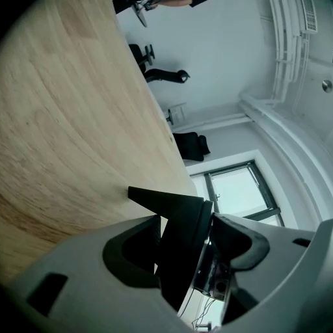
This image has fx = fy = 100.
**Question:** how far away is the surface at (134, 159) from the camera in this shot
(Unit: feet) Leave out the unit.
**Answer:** 0.5

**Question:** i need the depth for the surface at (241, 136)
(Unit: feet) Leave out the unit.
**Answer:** 4.7

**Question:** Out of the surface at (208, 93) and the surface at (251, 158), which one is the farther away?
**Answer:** surface at (208, 93)

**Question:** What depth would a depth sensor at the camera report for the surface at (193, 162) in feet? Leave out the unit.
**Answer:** 5.0

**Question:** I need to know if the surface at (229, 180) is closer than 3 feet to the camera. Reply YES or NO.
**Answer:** NO

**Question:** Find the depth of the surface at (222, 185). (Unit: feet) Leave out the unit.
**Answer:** 4.7

